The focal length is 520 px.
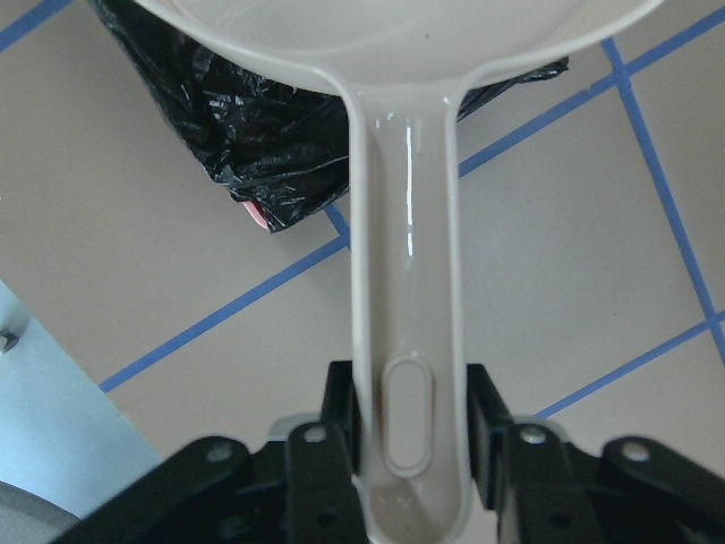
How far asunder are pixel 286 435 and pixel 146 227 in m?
0.339

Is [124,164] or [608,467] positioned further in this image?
[124,164]

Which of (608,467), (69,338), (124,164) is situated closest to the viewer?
(608,467)

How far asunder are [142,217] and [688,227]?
44.2cm

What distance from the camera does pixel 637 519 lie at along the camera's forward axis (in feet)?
0.321

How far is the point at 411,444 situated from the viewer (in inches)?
5.80

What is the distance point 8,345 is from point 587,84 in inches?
62.23

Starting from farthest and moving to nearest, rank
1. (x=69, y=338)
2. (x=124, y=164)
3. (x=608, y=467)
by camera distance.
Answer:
(x=69, y=338) → (x=124, y=164) → (x=608, y=467)

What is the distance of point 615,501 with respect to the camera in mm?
100

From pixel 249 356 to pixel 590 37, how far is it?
0.353 meters

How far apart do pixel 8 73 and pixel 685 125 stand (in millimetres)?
509

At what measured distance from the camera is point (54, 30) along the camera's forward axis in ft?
1.189

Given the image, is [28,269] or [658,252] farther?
[658,252]

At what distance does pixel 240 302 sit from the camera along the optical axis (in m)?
0.423

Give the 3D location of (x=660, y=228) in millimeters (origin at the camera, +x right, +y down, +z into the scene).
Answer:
(244, -35, 436)

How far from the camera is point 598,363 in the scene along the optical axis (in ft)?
1.517

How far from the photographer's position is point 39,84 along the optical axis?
37.1cm

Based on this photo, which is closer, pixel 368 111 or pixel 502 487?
pixel 502 487

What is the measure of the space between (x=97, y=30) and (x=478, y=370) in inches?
14.51

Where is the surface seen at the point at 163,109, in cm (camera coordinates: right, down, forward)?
(-12.3, -9.8, 31.6)

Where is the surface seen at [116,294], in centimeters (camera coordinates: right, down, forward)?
(-19.9, 1.8, 41.4)

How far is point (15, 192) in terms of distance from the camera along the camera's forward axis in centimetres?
38.8

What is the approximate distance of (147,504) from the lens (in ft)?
0.284
